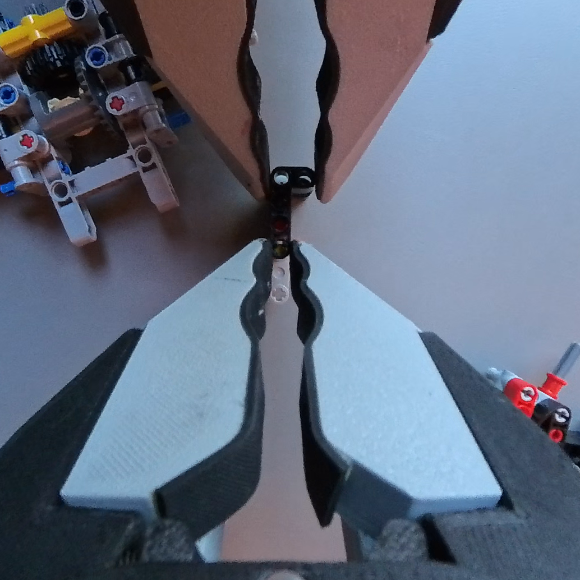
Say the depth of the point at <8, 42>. 5.7in
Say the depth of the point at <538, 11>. 7.0in
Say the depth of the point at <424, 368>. 3.4in
